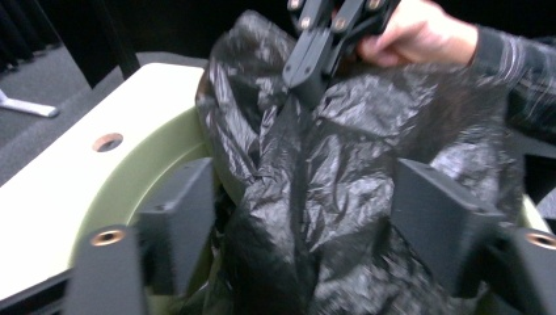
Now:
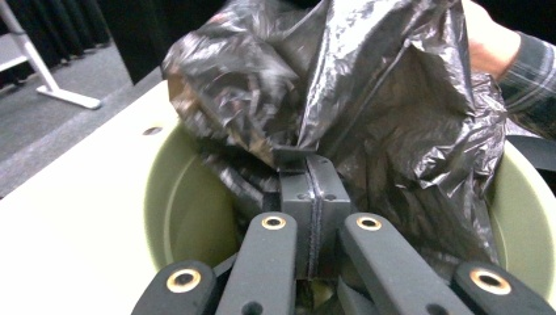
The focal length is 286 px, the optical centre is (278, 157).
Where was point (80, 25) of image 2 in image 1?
[24, 25]
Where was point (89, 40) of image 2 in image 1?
[37, 41]
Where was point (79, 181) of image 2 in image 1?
[26, 212]
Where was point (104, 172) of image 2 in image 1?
[56, 199]
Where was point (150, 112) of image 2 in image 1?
[104, 124]
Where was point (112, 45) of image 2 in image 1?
[63, 46]
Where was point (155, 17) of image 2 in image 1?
[107, 14]
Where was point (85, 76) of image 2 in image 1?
[37, 82]
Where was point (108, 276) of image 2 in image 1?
out of view
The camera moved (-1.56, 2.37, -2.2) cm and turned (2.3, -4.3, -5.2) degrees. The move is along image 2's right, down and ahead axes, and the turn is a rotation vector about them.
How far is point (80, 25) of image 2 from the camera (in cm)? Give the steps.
In image 1: (24, 25)
Lens distortion: small
Without the rotation = (24, 25) rotated by (-2.3, 4.3, 5.2) degrees = (75, 26)
Shift in x = 75 − 80 = -5 px, too small to triangulate
Depth ≈ 216.4 cm
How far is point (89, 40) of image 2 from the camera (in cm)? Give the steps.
In image 1: (37, 41)
Lens distortion: small
Without the rotation = (37, 41) rotated by (-2.3, 4.3, 5.2) degrees = (85, 41)
Shift in x = 85 − 89 = -4 px, too small to triangulate
Depth ≈ 225.9 cm
